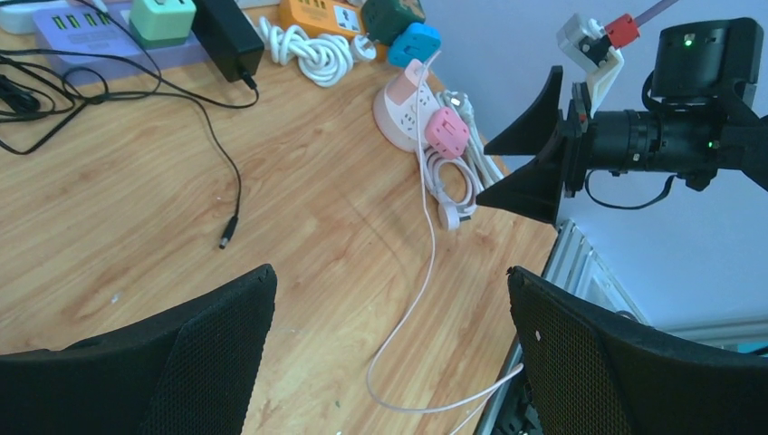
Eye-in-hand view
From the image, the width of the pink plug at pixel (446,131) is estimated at 6.1 cm.
